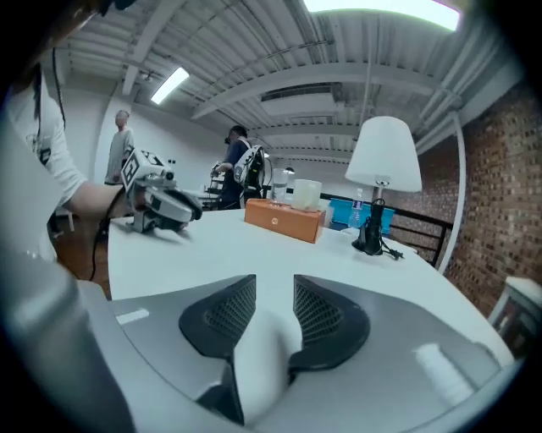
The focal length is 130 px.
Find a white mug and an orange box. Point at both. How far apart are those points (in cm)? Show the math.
White mug: pixel (306, 189), depth ≈ 36.8 cm
Orange box: pixel (279, 218), depth ≈ 36.6 cm
Offset in the image plane ≈ 11.5 cm
Depth offset = 36.8 − 36.6 = 0.2 cm
Total distance = √(offset in the image plane² + depth offset²) = √(11.5² + 0.2²) = 11.5 cm
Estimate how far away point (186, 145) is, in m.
3.00
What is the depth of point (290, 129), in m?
3.34
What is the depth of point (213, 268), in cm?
16.8
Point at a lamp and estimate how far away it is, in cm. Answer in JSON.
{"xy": [384, 158], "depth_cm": 21.7}
